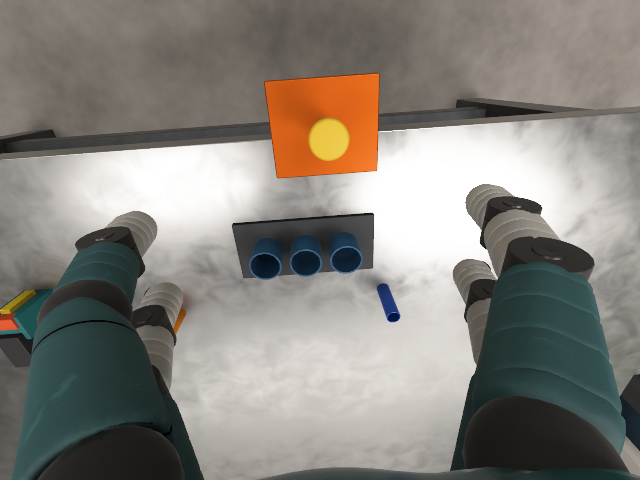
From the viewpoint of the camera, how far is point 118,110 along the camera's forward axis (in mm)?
1121

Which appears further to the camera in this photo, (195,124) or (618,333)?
(195,124)

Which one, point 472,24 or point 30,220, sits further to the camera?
point 472,24

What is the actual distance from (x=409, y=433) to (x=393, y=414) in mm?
97

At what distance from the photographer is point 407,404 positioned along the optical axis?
2.303ft

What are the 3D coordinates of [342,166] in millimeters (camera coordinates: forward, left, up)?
(409, -31, 100)

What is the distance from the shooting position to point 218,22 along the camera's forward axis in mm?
1009

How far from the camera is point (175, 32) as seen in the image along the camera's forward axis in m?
1.016

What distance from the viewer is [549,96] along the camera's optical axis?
1.162 meters

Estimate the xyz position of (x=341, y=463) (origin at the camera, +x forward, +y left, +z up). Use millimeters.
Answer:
(813, -58, -607)

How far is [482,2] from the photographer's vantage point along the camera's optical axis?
3.326 ft

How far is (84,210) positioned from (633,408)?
3.136m

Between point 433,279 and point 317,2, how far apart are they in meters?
0.998

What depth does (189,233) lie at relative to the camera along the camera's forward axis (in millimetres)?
471

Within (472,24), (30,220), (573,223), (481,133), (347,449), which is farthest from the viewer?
(472,24)

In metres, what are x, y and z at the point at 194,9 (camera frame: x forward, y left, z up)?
(0.989, 0.415, 0.762)

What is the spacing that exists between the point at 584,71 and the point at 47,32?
1.913m

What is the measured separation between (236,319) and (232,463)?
0.504m

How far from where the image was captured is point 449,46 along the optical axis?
107.0 cm

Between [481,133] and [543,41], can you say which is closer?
[481,133]

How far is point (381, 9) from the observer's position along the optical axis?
101.1 centimetres

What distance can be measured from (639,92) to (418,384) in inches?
57.29

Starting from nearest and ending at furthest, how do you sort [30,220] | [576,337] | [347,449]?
1. [576,337]
2. [30,220]
3. [347,449]
